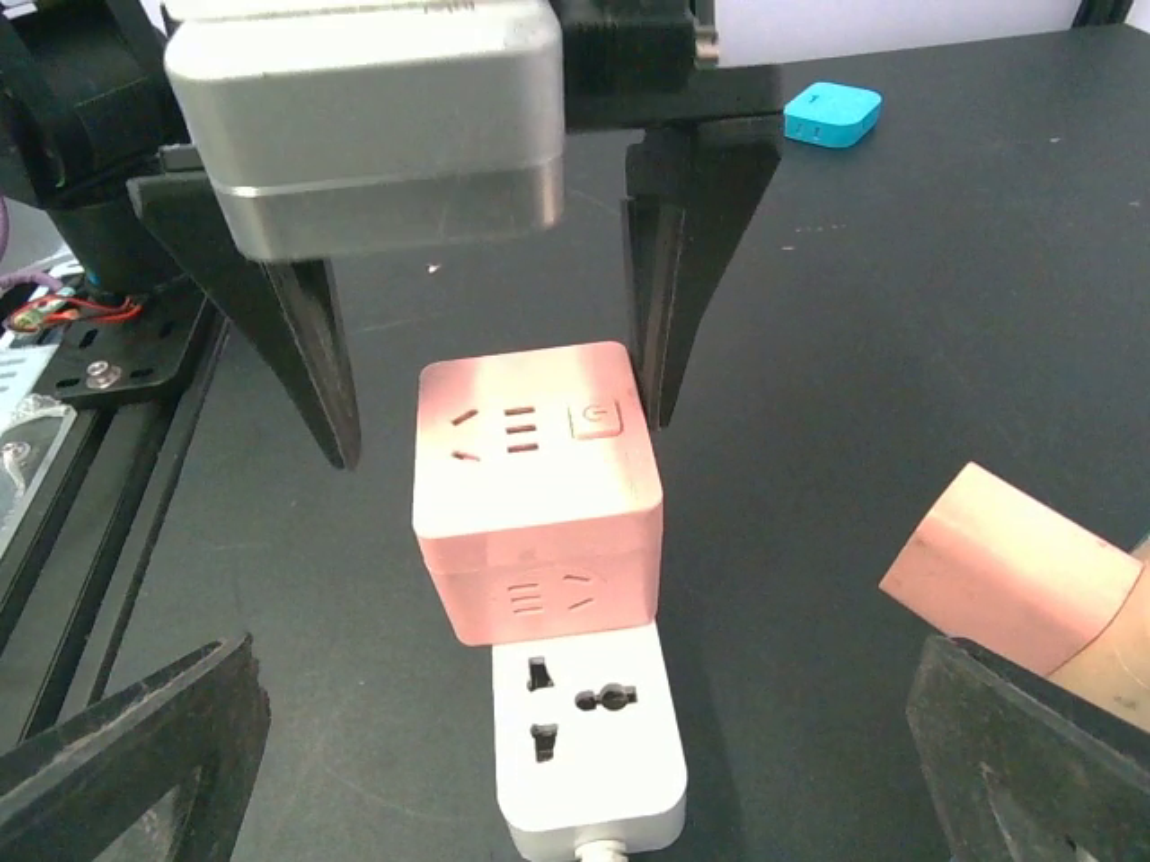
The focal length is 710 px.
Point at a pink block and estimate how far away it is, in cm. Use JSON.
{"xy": [536, 510], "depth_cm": 16.3}
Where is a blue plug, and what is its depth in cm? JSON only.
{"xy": [829, 115], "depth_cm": 47.0}
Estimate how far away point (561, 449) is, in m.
0.175
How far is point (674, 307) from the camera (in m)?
0.166
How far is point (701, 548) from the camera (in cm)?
25.9
